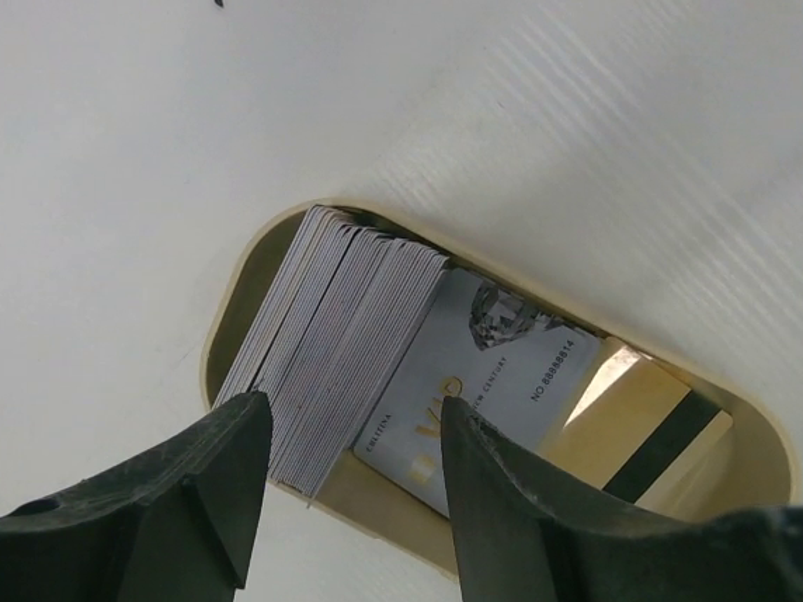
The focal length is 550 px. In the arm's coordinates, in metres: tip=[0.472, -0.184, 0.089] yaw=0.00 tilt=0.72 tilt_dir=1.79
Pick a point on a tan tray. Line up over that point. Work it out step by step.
Tan tray: pixel (754, 470)
Going straight down, the gripper lands at: (363, 388)
Offset right in the picture ≈ 0.125 m
Offset up in the picture ≈ -0.032 m
Picture right, in the arm's axes = (cos(yaw), sin(yaw)) = (cos(0.00), sin(0.00)) = (1.000, 0.000)
Picture up, in the arm's axes = (-sin(yaw), cos(yaw)) = (0.000, 1.000)
Move = offset right × picture right + offset up × picture up = 0.125 × (1.000, 0.000) + (-0.032) × (0.000, 1.000) = (0.125, -0.032) m
Goal = tip + move = (0.472, -0.184) + (0.125, -0.032) = (0.597, -0.216) m
Distance to move = √(0.125² + (-0.032)²) = 0.129 m
Lined up before the move (within 0.02 m)? 0.129 ≥ 0.02, so no
